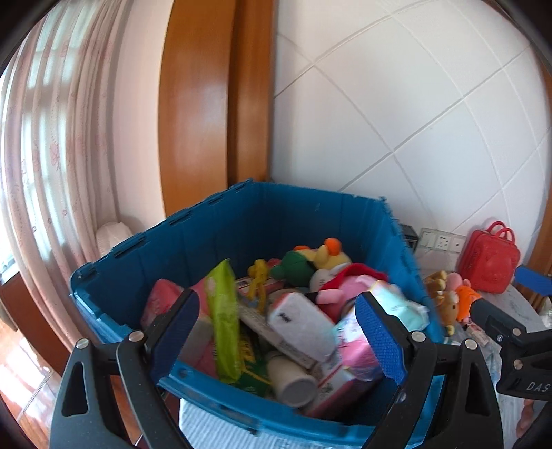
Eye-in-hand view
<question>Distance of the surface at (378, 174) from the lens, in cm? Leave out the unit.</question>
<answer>63.9</answer>
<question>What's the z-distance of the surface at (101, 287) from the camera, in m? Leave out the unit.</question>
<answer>0.200</answer>
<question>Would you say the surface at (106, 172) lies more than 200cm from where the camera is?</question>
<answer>no</answer>
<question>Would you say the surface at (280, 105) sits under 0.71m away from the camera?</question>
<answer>yes</answer>
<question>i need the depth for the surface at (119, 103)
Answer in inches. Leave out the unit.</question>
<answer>27.6</answer>
